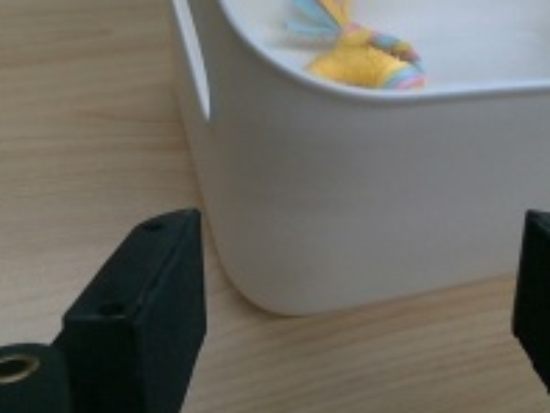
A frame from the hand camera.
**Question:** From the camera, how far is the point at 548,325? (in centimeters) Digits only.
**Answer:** 9.2

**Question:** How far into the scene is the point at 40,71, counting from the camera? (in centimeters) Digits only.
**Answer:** 32.2

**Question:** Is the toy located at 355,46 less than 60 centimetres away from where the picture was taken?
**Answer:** Yes.

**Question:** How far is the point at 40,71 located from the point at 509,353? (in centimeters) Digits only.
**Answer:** 27.1

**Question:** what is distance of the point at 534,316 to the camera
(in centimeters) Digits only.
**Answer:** 9.9

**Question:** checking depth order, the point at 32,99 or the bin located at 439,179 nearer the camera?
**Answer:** bin located at 439,179

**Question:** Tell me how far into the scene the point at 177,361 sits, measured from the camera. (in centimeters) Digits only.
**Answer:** 8.7

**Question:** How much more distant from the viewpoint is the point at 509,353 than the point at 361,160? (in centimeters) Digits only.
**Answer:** 10.8

